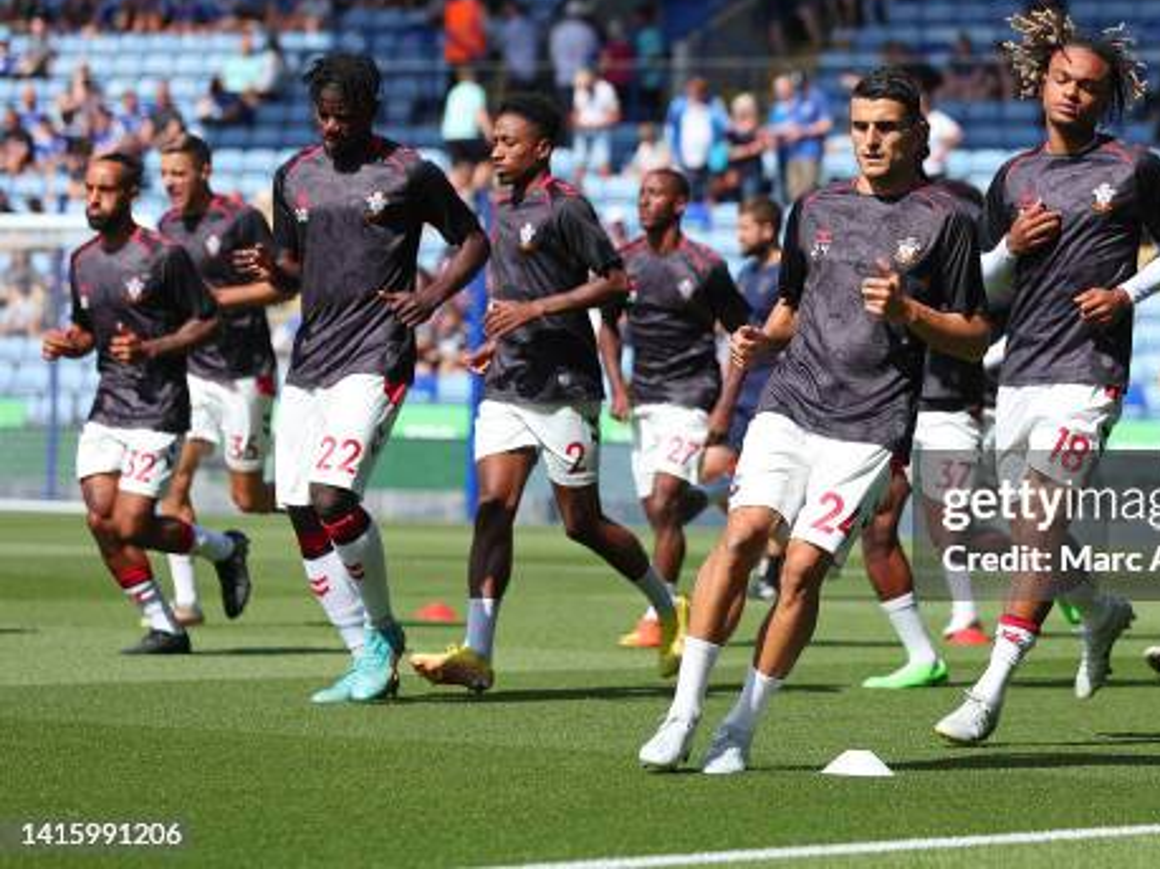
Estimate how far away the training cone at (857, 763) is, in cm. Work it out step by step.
Edges: (821, 770), (892, 770)
Real size ~ 22.1 cm
Size in the image = 892 - 821 = 71 px
Focal length ~ 3210 px
Distance = focal length * real size / size in the image = 3210 * 22.1 / 71 = 999.2 cm
